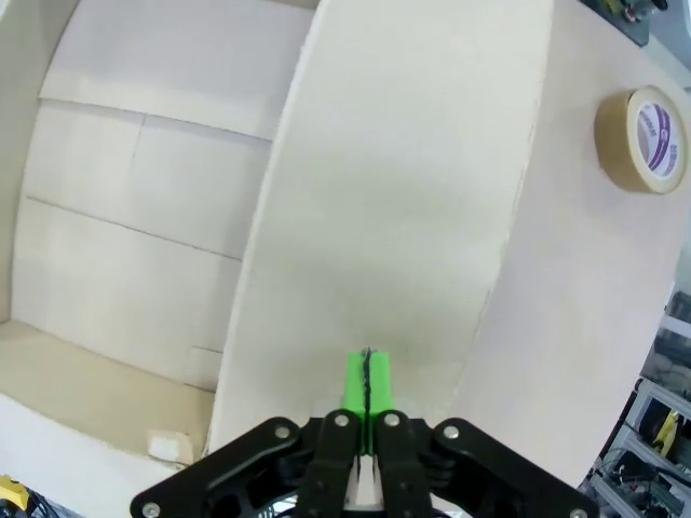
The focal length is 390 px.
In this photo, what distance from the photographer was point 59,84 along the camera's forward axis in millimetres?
254

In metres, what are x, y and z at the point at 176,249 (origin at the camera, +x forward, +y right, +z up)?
(0.295, -0.139, 0.016)

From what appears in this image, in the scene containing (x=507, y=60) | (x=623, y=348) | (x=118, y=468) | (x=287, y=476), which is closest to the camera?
(x=287, y=476)

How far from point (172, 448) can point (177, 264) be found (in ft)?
0.487

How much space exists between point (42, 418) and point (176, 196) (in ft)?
0.672

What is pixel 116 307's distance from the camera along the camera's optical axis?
0.296m

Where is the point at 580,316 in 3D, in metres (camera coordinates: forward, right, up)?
(0.349, 0.244, -0.050)

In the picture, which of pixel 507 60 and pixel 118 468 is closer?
pixel 507 60

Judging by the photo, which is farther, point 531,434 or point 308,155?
point 531,434

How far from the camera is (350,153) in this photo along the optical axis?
198mm

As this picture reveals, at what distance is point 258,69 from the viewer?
278 millimetres

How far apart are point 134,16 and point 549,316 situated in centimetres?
48.4

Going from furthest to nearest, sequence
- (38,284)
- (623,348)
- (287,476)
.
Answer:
(623,348) > (38,284) > (287,476)

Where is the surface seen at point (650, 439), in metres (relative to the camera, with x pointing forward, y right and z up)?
(1.312, 1.475, -0.828)

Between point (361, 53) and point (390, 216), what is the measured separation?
3.67 inches

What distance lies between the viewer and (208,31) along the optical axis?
266 mm

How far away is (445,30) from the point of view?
7.38 inches

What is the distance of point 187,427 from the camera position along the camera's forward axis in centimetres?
26.0

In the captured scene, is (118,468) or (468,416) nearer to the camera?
(118,468)

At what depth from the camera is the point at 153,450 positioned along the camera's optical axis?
0.695ft

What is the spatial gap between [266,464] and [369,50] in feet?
0.663

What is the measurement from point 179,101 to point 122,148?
6.3cm

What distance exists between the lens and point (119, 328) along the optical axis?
30.0 centimetres
